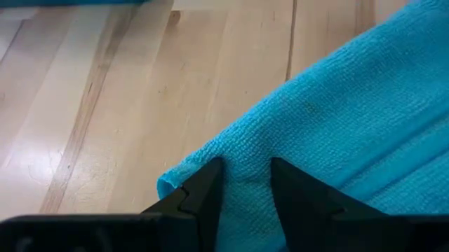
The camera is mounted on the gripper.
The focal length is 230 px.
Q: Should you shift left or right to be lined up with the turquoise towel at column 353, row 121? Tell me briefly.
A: right
